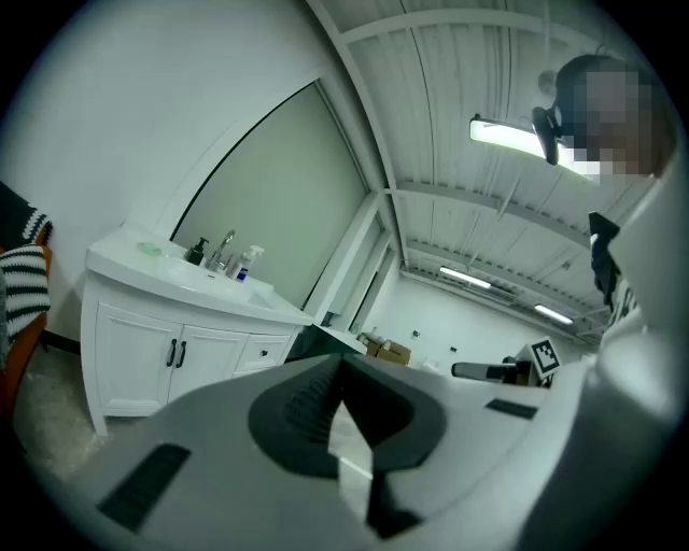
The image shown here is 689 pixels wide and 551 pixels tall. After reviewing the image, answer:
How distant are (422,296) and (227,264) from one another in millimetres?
4708

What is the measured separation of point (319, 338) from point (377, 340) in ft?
7.120

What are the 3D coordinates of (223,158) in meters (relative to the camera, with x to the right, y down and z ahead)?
(-0.767, -0.747, 0.760)

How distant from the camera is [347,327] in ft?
9.222

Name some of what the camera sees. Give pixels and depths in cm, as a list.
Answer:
- drawer (262, 352): 74.5 cm

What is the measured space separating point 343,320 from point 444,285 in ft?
10.193

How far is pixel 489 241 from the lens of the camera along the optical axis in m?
2.325

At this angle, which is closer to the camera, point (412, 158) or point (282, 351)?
point (282, 351)

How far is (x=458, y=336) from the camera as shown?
3.736 metres

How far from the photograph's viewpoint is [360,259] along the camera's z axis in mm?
2861

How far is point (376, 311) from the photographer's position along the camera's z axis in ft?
12.754

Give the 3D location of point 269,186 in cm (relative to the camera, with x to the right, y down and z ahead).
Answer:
(-57.7, -69.5, 111.6)

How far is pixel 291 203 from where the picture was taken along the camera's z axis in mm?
1347

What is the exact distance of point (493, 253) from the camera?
2.503 metres

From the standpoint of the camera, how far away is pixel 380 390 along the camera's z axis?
7.1 cm

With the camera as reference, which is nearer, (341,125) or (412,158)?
(341,125)

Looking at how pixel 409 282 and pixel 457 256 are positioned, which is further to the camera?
pixel 409 282

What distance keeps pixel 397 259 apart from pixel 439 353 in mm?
2806
